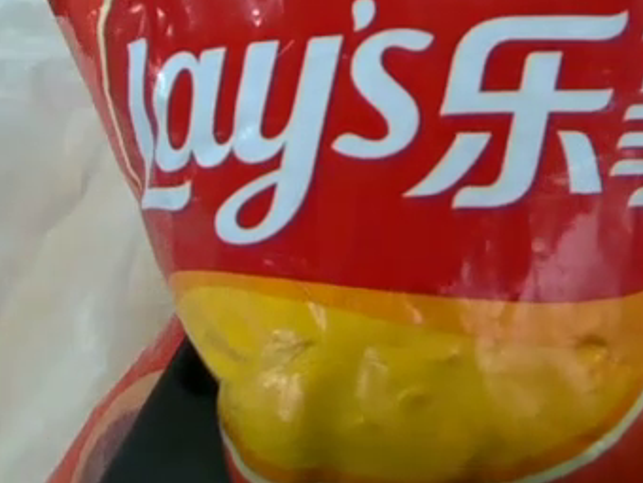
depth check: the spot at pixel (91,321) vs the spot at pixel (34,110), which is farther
the spot at pixel (91,321)
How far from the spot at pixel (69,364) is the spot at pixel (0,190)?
5.9 cm
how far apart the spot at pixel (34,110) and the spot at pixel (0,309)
5.4 cm
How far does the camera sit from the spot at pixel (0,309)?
17.6 cm
